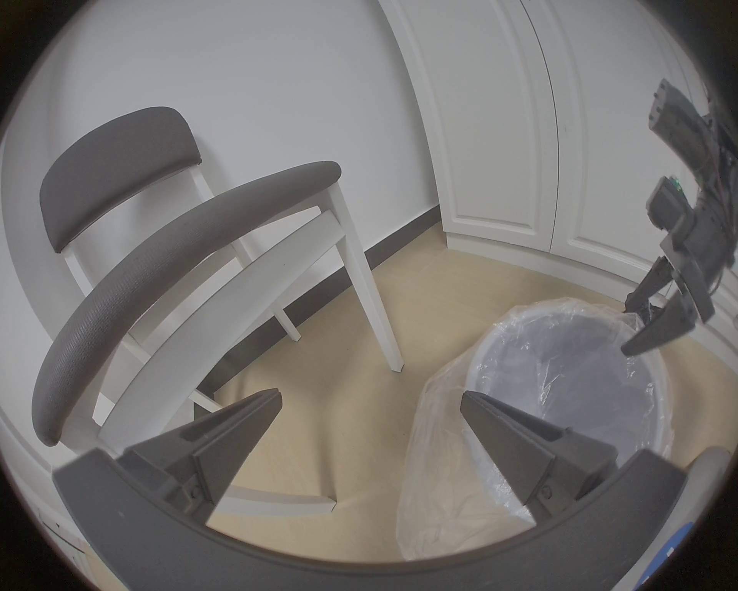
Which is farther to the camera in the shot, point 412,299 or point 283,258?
point 412,299

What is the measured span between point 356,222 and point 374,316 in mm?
513

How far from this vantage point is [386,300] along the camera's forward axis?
673mm

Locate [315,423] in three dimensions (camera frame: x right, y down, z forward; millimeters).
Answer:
(-124, 294, 409)

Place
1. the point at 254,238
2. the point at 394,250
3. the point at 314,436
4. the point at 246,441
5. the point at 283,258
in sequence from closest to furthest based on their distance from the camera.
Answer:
the point at 246,441 → the point at 283,258 → the point at 314,436 → the point at 254,238 → the point at 394,250

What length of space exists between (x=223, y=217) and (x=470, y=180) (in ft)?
2.222

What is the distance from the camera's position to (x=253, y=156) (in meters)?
0.440

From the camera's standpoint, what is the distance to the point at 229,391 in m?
0.547

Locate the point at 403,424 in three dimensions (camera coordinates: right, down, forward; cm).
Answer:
(7.0, 25.9, 35.9)

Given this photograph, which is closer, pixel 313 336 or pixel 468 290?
pixel 468 290

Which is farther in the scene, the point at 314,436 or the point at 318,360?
the point at 318,360

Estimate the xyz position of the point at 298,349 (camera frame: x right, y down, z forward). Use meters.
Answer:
(-0.228, 0.169, 0.616)

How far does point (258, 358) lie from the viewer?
0.632 m

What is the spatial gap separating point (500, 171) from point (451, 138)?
0.183 meters

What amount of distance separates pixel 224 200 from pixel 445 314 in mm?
556

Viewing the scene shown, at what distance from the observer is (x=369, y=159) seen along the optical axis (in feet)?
2.194

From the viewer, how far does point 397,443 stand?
1.092 feet

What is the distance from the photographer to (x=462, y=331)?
0.487 m

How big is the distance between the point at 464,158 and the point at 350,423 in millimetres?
786

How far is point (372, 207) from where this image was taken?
29.89 inches

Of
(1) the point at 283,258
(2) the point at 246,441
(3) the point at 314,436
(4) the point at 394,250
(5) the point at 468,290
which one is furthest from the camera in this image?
(4) the point at 394,250

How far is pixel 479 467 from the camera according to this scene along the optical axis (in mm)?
109

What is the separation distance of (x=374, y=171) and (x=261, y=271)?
732 mm
